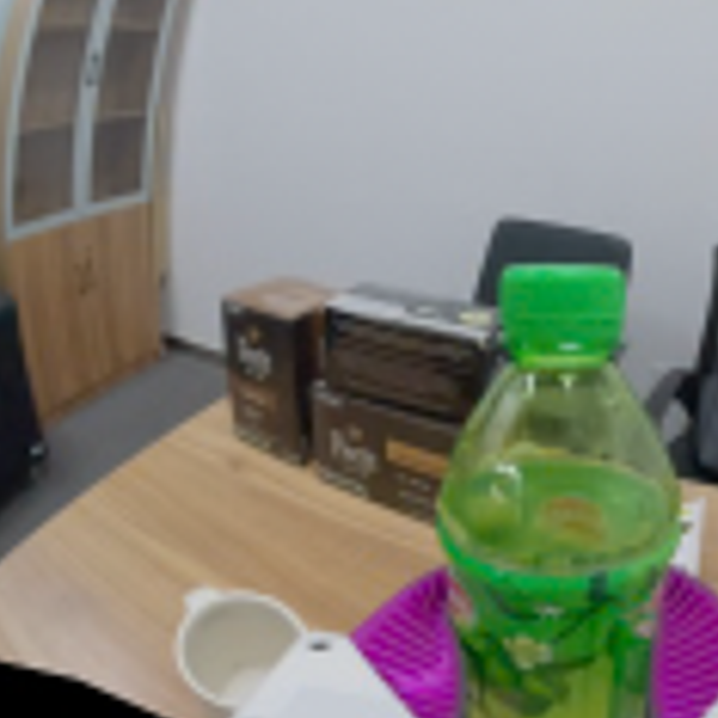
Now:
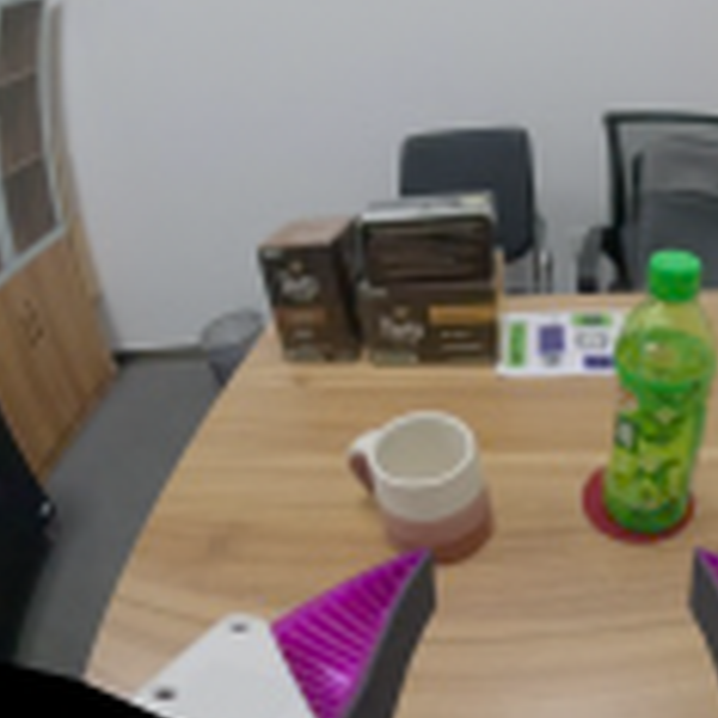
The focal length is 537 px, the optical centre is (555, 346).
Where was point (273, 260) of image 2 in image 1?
[235, 318]
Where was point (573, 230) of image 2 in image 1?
[657, 364]
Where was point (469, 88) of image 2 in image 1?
[582, 184]
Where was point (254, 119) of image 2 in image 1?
[357, 156]
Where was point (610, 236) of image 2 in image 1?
[691, 383]
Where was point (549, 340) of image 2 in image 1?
hidden
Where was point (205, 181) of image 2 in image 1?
[295, 202]
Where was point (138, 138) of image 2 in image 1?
[241, 136]
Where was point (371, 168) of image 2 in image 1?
[462, 242]
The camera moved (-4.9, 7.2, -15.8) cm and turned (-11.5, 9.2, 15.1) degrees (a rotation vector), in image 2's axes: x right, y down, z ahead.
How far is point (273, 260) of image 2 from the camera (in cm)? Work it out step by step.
Same point in image 1: (235, 318)
Lens distortion: too large to triangulate
Depth by eye ~ 51.1 cm
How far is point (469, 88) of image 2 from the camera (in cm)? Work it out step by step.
Same point in image 1: (582, 184)
Lens distortion: too large to triangulate
Depth by eye ~ 155.9 cm
